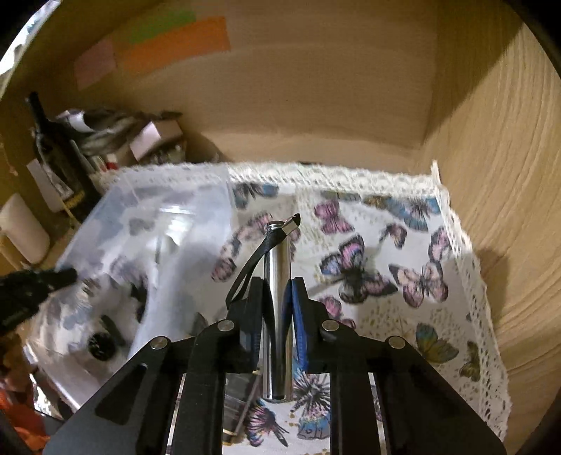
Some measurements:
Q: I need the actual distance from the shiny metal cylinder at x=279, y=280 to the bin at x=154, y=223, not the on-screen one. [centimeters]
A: Somewhere around 23.4 cm.
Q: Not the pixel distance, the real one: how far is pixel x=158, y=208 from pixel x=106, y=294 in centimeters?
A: I'd say 15.2 cm.
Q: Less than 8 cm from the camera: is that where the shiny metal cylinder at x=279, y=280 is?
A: Nope.
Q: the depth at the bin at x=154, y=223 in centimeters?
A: I'd say 26.9 cm.
